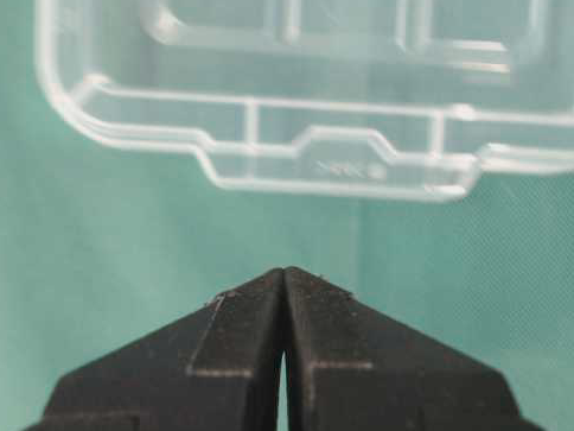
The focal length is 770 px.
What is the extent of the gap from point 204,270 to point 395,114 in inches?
3.35

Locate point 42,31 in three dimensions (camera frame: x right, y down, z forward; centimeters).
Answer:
(-8.1, -6.1, 25.8)

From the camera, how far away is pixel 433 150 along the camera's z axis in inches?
10.47

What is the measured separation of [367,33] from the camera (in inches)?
10.36

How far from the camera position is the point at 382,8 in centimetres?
26.3

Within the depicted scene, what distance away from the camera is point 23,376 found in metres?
0.270

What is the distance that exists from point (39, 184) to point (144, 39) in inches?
2.39

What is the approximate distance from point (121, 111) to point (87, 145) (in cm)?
1.7

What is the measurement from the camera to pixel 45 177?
264 mm

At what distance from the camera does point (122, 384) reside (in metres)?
0.086

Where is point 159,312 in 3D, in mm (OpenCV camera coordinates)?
(-45, 34, 270)

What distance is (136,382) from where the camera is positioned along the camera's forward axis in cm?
8.6

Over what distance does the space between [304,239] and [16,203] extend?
0.100 metres

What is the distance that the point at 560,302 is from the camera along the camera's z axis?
0.909 feet

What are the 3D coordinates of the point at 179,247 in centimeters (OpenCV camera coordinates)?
(-3.7, 1.1, 26.8)

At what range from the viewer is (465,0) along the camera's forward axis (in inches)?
10.38

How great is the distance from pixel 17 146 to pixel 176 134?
5.4 cm
